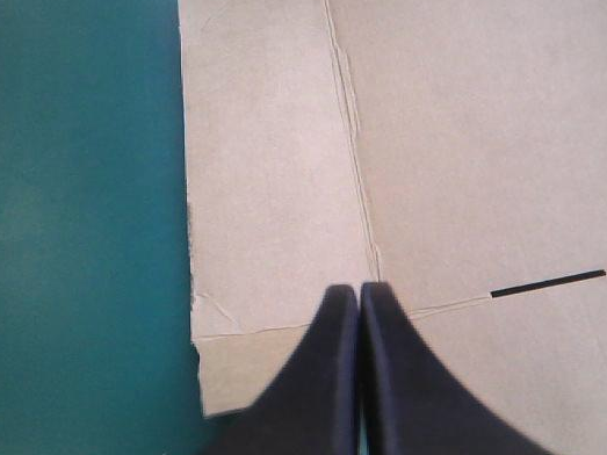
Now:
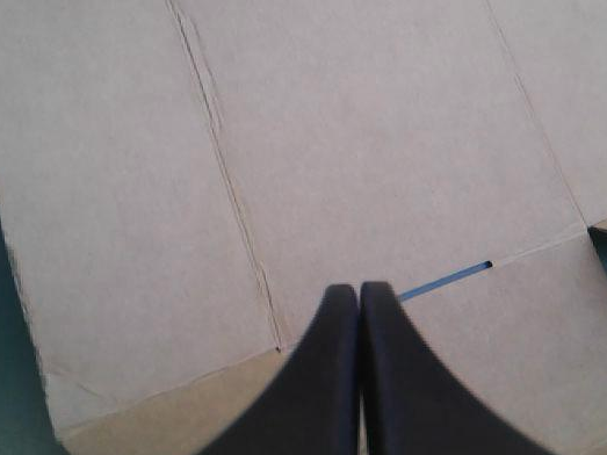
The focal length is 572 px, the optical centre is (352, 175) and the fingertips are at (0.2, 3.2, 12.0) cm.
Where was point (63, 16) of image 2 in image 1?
[251, 52]
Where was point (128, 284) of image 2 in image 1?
[265, 242]
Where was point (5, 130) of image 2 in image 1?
[200, 126]
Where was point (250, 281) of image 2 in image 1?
[363, 257]
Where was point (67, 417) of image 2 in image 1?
[202, 328]
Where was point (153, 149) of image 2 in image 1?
[301, 145]
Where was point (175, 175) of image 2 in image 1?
[314, 166]
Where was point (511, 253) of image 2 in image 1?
out of view
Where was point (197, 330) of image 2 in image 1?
[313, 286]
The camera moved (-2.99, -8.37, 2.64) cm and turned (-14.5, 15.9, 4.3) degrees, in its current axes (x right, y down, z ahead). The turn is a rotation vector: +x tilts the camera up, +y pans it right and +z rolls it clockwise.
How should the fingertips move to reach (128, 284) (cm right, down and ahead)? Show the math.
Same point in image 1: (265, 242)
Lens distortion: small
With the camera's turn undone = (265, 242) rotated by (14.5, -15.9, -4.3) degrees = (90, 108)
Parallax in y = 108 - 284 = -176 px
Pixels from centre = 108 - 175 = -67 px
Depth = (focal length · move down - pixels from centre · move ahead) / parallax = (572 · (-8.37) - (-67) · 2.64) / (-176) = (-4787.64 - (-176.88)) / (-176) = -4610.76 / (-176) = 26.2 cm
Right of the camera = (x - centre x) · depth / focal length = (128 - 352) · 26.2 / 572 = -10.3 cm
Down from the camera = (y - centre y) · depth / focal length = (284 - 175) · 26.2 / 572 = 5.0 cm
Offset = (right, down, depth) - fingertips = (-10.3, 5.0, 26.2) - (0.2, 3.2, 12.0) = (-10.5, 1.8, 14.2) cm
Is that point where the fingertips would close? no
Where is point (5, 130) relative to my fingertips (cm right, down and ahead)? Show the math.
Same point in image 1: (200, 126)
Lens distortion: small
With the camera's turn undone = (200, 126) rotated by (14.5, -15.9, -4.3) degrees = (-15, -23)
Parallax in y = -23 - 130 = -153 px
Pixels from centre = -23 - 175 = -198 px
Depth = (focal length · move down - pixels from centre · move ahead) / parallax = (572 · (-8.37) - (-198) · 2.64) / (-153) = (-4787.64 - (-522.72)) / (-153) = -4264.92 / (-153) = 27.9 cm
Right of the camera ≈ -16.7 cm
Down from the camera ≈ -2.2 cm
Offset = (right, down, depth) - fingertips = (-16.7, -2.2, 27.9) - (0.2, 3.2, 12.0) = (-16.9, -5.4, 15.9) cm
Is that point where the fingertips would close? no
